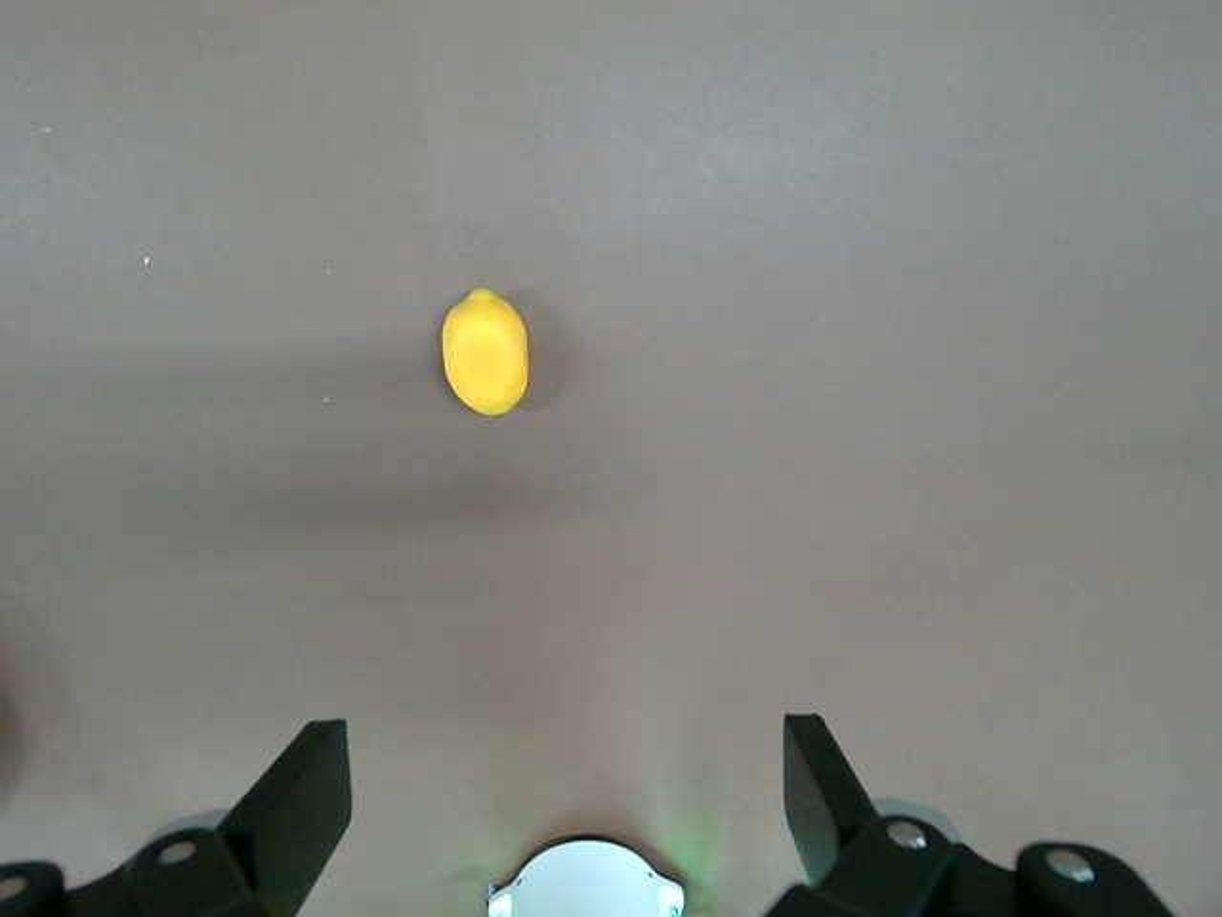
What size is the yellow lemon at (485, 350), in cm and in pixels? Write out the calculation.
Physical span ≈ 8.7 cm
Edge pixels: (485, 289), (485, 413)
Apparent span = 413 - 289 = 124 px
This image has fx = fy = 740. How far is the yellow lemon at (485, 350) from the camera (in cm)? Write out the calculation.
Depth = focal length × physical span / apparent span = 740 × 8.7 / 124 = 51.9 cm
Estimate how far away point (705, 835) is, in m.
0.70
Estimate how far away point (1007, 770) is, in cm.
68.9
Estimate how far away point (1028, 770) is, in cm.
69.0
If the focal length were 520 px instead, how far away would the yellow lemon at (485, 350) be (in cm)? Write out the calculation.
Depth = focal length × physical span / apparent span = 520 × 8.7 / 124 = 36.5 cm
